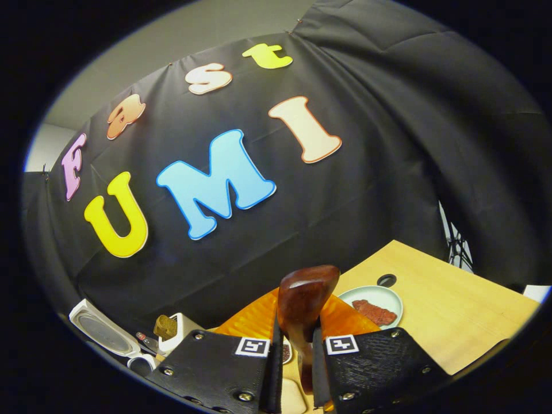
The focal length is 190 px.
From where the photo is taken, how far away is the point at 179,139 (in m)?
0.580

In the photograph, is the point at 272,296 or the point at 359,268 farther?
the point at 359,268

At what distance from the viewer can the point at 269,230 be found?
628 millimetres

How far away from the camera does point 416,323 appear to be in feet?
0.721

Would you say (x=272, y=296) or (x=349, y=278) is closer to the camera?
(x=272, y=296)

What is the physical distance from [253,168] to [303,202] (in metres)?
0.219

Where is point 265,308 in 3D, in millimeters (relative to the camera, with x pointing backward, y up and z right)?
(-102, -73, -8)

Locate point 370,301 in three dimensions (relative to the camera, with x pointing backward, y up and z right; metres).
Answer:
(-0.348, -0.256, 0.219)

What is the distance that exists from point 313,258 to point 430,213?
21.41 inches

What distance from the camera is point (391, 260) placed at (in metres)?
0.454

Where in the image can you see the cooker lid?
(101, 333)

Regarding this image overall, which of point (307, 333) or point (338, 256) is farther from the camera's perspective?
point (338, 256)

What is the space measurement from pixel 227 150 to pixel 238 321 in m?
0.616

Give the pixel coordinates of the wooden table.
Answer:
(443, 310)

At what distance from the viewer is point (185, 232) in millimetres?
597

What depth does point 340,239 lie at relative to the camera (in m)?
0.639

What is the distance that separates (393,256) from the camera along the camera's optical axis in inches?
18.47

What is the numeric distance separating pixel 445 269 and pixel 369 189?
0.435 metres

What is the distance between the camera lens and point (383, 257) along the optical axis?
1.609 ft
